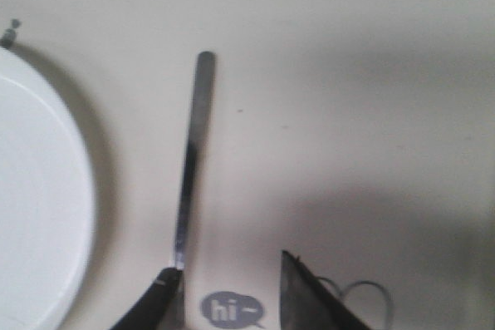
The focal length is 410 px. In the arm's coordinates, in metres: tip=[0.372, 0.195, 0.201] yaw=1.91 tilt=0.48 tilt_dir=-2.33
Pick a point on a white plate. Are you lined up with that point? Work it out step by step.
White plate: pixel (28, 194)
Spot straight below the gripper: (276, 260)
Gap right in the picture ~ -0.126 m
Gap up in the picture ~ 0.035 m
Picture right, in the arm's axes = (cos(yaw), sin(yaw)) = (cos(1.91), sin(1.91)) = (-0.333, 0.943)
Picture up, in the arm's axes = (-sin(yaw), cos(yaw)) = (-0.943, -0.333)
Move = gap right * picture right + gap up * picture up = -0.126 * (-0.333, 0.943) + 0.035 * (-0.943, -0.333) = (0.009, -0.130) m
Goal = tip + move = (0.372, 0.195) + (0.009, -0.130) = (0.381, 0.065) m
Length of the move = sqrt(0.009**2 + (-0.130)**2) = 0.130 m
Lined up (within 0.02 m)? 0.130 >= 0.02, so no
